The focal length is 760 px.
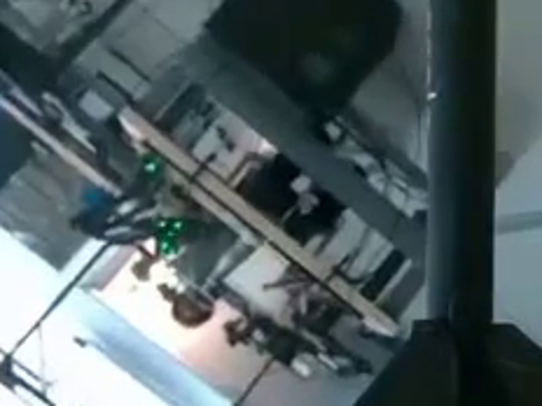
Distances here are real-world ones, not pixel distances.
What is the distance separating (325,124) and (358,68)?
0.659 feet

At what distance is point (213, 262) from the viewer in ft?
10.299

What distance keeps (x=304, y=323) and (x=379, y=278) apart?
50.3 cm

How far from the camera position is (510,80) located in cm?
215.4

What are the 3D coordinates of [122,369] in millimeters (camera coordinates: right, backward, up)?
(-696, -3801, -808)

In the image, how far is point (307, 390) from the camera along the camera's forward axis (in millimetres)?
3596

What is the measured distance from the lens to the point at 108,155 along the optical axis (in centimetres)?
301.8

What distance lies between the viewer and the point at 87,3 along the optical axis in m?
3.164

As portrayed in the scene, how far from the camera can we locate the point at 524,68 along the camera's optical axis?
6.775ft

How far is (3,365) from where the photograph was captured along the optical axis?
378.0 cm

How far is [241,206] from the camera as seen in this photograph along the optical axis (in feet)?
8.809

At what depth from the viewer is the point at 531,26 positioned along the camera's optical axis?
6.243ft

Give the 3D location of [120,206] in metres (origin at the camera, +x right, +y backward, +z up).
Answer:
(-0.577, -3.127, -0.016)

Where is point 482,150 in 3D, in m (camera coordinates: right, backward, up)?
(0.028, -0.098, 0.007)
